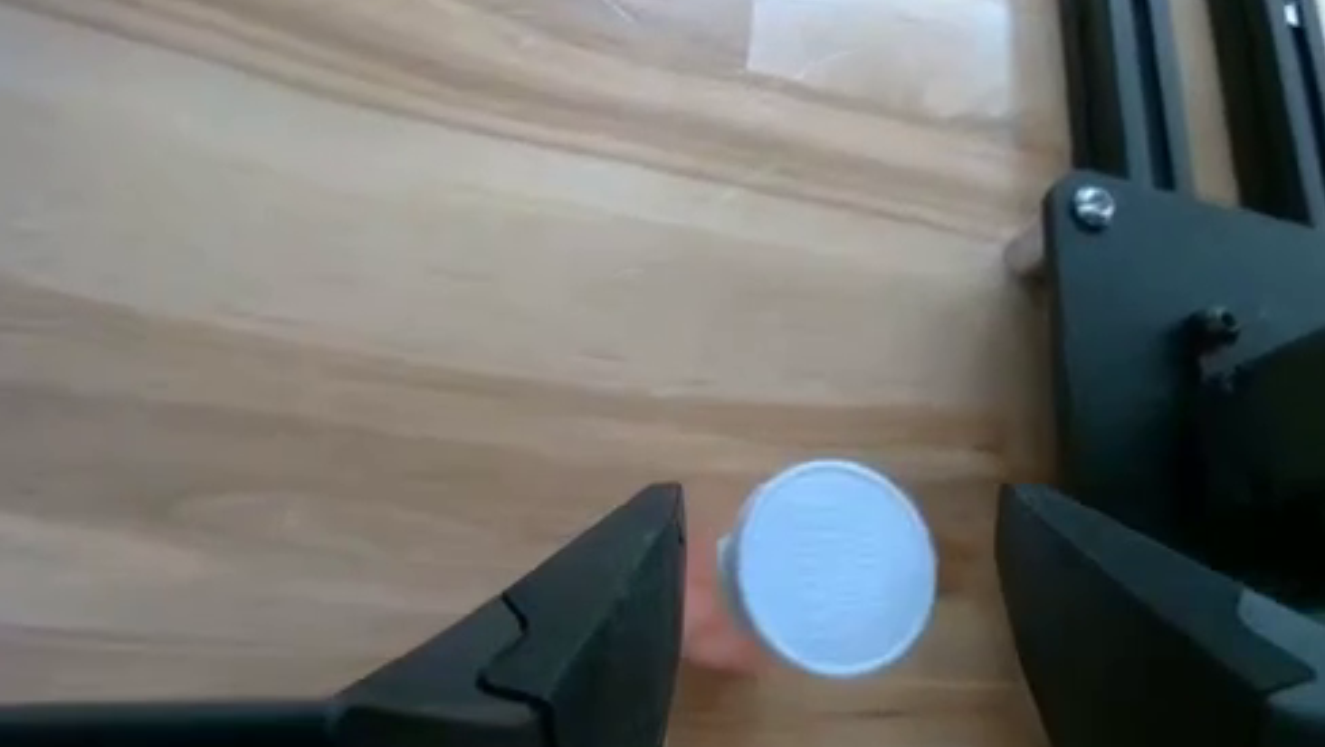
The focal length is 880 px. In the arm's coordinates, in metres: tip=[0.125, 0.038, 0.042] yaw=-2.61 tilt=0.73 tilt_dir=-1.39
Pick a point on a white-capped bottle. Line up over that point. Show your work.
White-capped bottle: at (832, 571)
Going straight down, the gripper lands at: (848, 518)
Error right in the image ≈ -0.003 m
Error up in the image ≈ -0.007 m
Image right, in the arm's axes = (cos(yaw), sin(yaw)) = (cos(-2.61), sin(-2.61)) = (-0.862, -0.507)
Image up, in the arm's axes = (-sin(yaw), cos(yaw)) = (0.507, -0.862)
Move = error right × image right + error up × image up = -0.003 × (-0.862, -0.507) + (-0.007) × (0.507, -0.862) = (-0.001, 0.008) m
Target = tip + move = (0.125, 0.038) + (-0.001, 0.008) = (0.124, 0.046) m
Length of the move = √((-0.001)² + 0.008²) = 0.008 m
Already lined up (within 0.02 m)? 0.008 < 0.02, so yes
